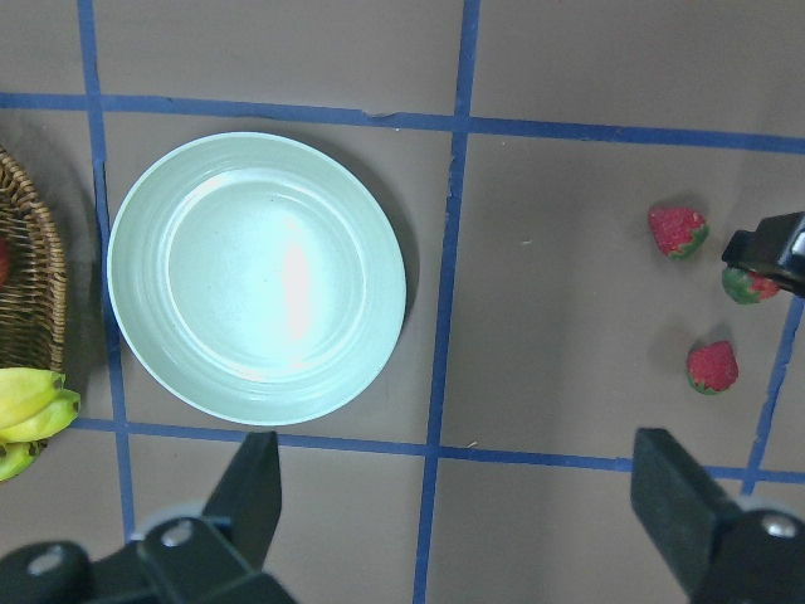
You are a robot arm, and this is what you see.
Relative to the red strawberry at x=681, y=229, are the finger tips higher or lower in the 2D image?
Lower
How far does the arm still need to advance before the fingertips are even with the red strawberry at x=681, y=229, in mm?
214
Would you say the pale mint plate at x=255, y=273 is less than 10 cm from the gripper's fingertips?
Nope
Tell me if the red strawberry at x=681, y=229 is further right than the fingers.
Yep
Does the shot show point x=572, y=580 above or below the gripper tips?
Below
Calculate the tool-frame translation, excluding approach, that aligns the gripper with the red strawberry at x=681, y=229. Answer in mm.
right: 147, up: 39
